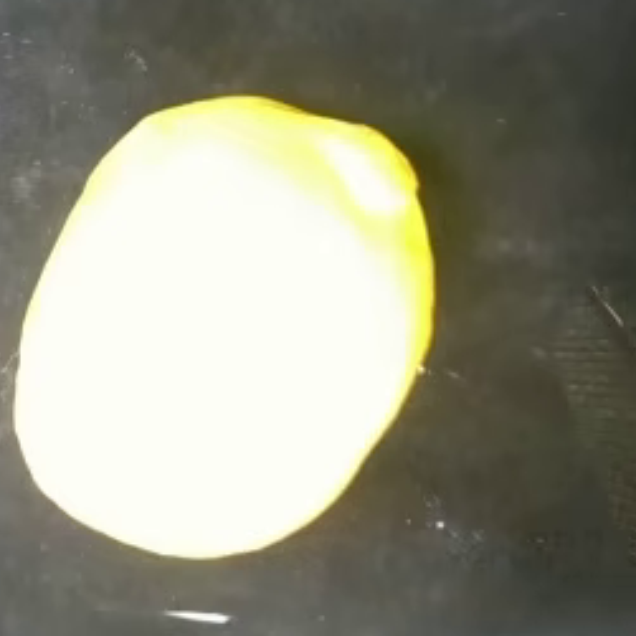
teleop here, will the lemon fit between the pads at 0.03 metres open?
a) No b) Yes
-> a) No
